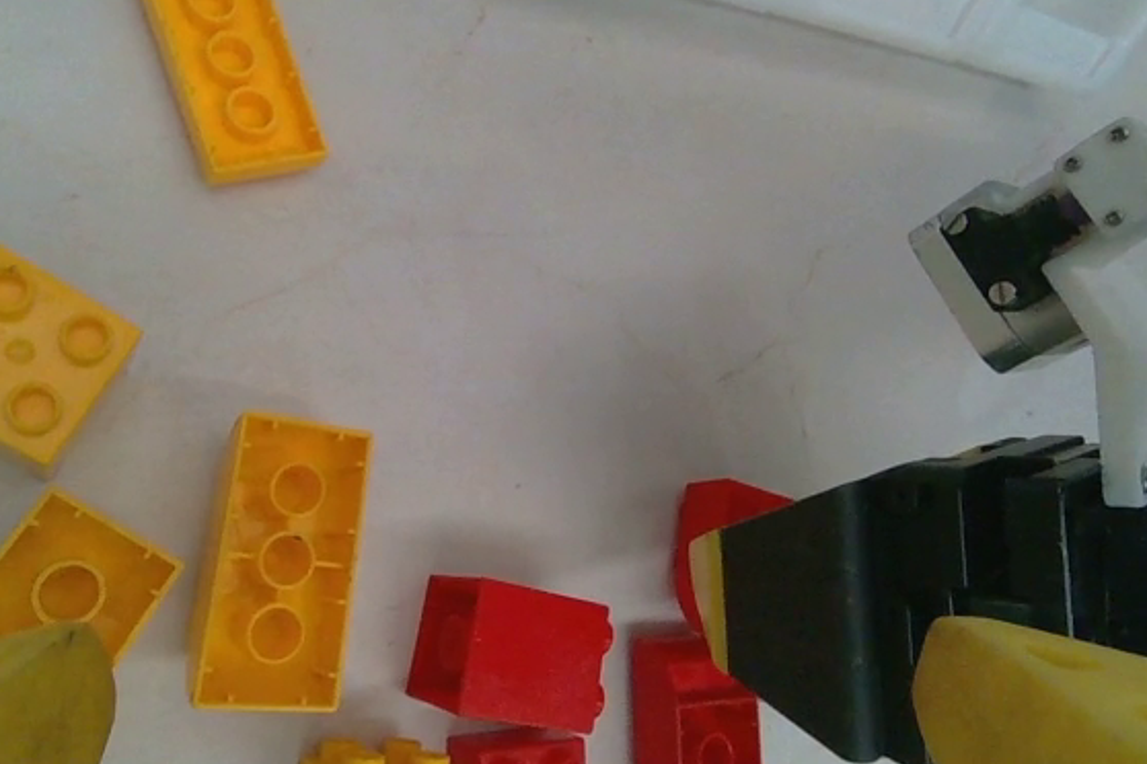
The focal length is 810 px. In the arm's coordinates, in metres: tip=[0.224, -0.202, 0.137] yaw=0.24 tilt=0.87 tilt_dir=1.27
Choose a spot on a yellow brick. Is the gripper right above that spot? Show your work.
Yellow brick: at (272, 619)
Spot straight below the gripper: (277, 627)
Error right in the picture ≈ -0.002 m
Error up in the picture ≈ 0.001 m
Picture right, in the arm's axes = (cos(yaw), sin(yaw)) = (cos(0.24), sin(0.24)) = (0.971, 0.238)
Picture up, in the arm's axes = (-sin(yaw), cos(yaw)) = (-0.238, 0.971)
Move = error right × picture right + error up × picture up = -0.002 × (0.971, 0.238) + 0.001 × (-0.238, 0.971) = (-0.002, 0.000) m
New position = tip + move = (0.224, -0.202) + (-0.002, 0.000) = (0.222, -0.202) m
Distance to move = √((-0.002)² + 0.000²) = 0.002 m
Lined up (within 0.02 m)? 0.002 < 0.02, so yes
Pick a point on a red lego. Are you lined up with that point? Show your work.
Red lego: at (508, 652)
Spot straight below the gripper: (277, 627)
Error right in the picture ≈ 0.053 m
Error up in the picture ≈ -0.008 m
Picture right, in the arm's axes = (cos(yaw), sin(yaw)) = (cos(0.24), sin(0.24)) = (0.971, 0.238)
Picture up, in the arm's axes = (-sin(yaw), cos(yaw)) = (-0.238, 0.971)
Move = error right × picture right + error up × picture up = 0.053 × (0.971, 0.238) + (-0.008) × (-0.238, 0.971) = (0.053, 0.005) m
New position = tip + move = (0.224, -0.202) + (0.053, 0.005) = (0.277, -0.197) m
Distance to move = √(0.053² + 0.005²) = 0.053 m
Lined up (within 0.02 m)? 0.053 ≥ 0.02, so no
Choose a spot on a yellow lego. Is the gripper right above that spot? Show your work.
Yellow lego: at (212, 13)
Spot straight below the gripper: (277, 627)
Error right in the picture ≈ -0.024 m
Error up in the picture ≈ 0.157 m
Picture right, in the arm's axes = (cos(yaw), sin(yaw)) = (cos(0.24), sin(0.24)) = (0.971, 0.238)
Picture up, in the arm's axes = (-sin(yaw), cos(yaw)) = (-0.238, 0.971)
Move = error right × picture right + error up × picture up = -0.024 × (0.971, 0.238) + 0.157 × (-0.238, 0.971) = (-0.061, 0.147) m
New position = tip + move = (0.224, -0.202) + (-0.061, 0.147) = (0.163, -0.055) m
Distance to move = √((-0.061)² + 0.147²) = 0.159 m
Lined up (within 0.02 m)? 0.159 ≥ 0.02, so no
